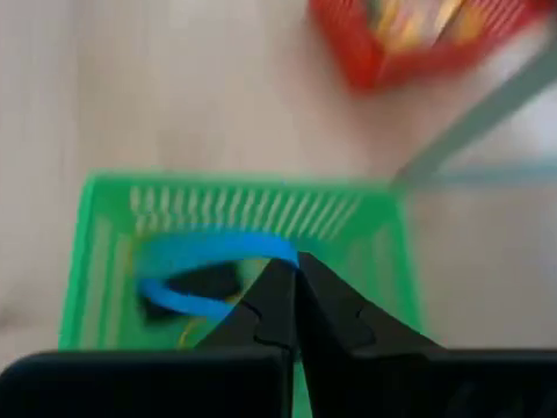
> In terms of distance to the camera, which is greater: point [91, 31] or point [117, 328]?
point [91, 31]
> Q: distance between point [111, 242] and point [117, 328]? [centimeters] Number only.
4.5
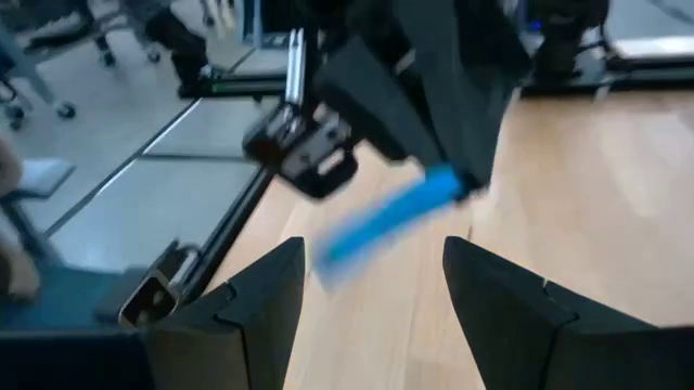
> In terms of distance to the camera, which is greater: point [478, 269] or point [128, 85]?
point [128, 85]
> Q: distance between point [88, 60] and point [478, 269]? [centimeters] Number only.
525.0
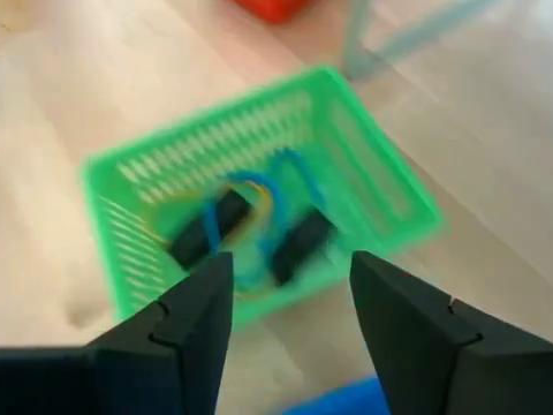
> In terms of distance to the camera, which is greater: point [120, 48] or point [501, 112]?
point [120, 48]
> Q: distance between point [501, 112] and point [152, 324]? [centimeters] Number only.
28.8
